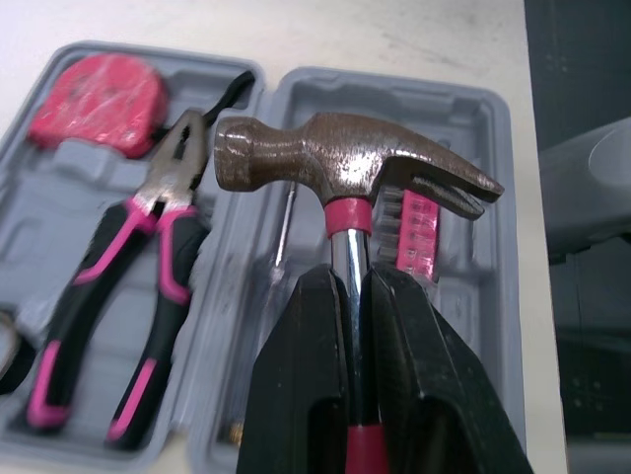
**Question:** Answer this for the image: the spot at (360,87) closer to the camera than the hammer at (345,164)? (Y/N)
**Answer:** N.

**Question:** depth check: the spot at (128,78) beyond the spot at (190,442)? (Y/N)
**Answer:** Y.

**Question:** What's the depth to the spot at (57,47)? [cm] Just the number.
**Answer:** 23.3

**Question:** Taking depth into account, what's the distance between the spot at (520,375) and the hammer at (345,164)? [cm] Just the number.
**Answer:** 11.0

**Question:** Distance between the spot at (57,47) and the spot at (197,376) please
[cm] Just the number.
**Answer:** 22.1

